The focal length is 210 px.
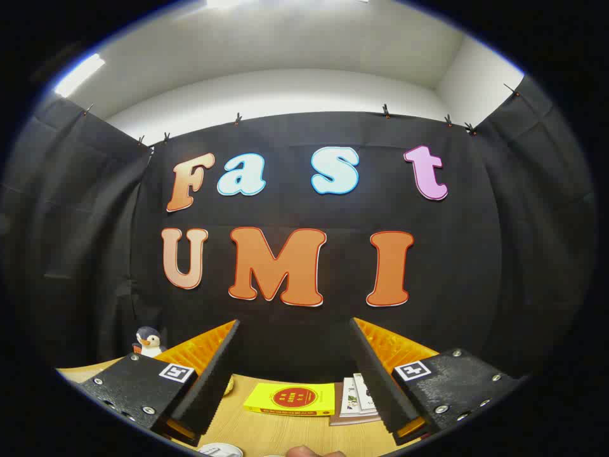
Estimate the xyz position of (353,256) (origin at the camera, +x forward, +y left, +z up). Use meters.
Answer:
(0.690, -0.168, -0.109)

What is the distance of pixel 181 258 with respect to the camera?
31.21 inches

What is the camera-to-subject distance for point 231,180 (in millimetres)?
831

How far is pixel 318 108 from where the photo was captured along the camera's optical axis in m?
0.898

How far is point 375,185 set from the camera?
2.431 feet

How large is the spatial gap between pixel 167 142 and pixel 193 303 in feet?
3.631

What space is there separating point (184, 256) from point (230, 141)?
662mm

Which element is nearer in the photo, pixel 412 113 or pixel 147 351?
pixel 147 351

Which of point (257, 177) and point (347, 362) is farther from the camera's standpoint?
point (257, 177)

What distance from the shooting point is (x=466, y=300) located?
587 mm

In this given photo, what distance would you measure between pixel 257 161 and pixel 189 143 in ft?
1.694

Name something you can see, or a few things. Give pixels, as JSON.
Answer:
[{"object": "desk", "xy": [289, 431]}]

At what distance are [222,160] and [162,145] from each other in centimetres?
61.0

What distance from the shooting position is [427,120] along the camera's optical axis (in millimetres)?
790

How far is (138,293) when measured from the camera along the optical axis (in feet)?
2.552

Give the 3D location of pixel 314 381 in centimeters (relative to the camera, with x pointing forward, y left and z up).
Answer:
(58.5, -4.6, -66.2)

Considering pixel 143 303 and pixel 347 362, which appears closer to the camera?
pixel 347 362

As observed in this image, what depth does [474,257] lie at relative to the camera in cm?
62.2
